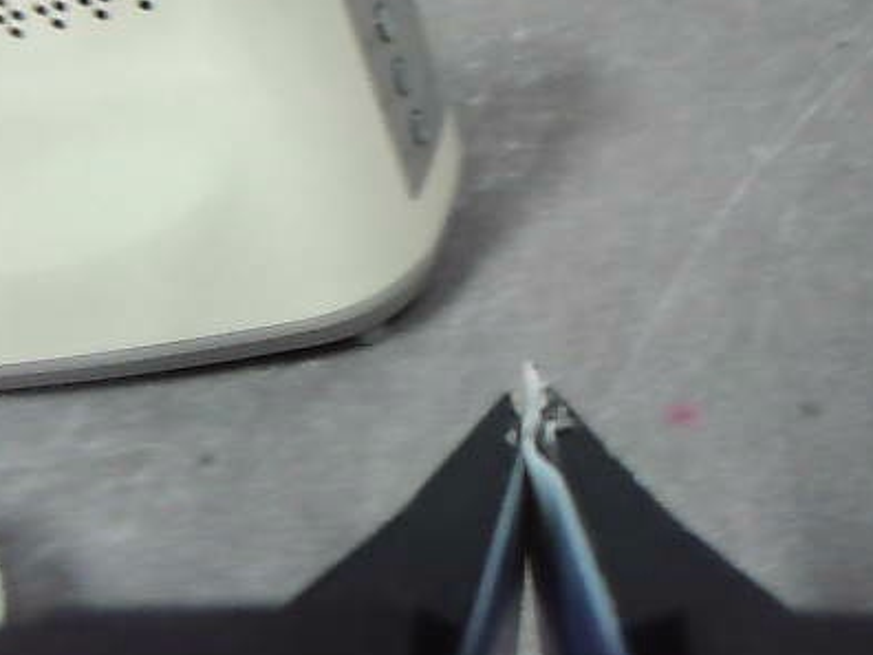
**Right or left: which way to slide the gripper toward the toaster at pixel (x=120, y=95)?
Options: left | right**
left

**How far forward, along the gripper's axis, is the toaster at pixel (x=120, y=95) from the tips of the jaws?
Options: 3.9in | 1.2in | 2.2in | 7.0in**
7.0in

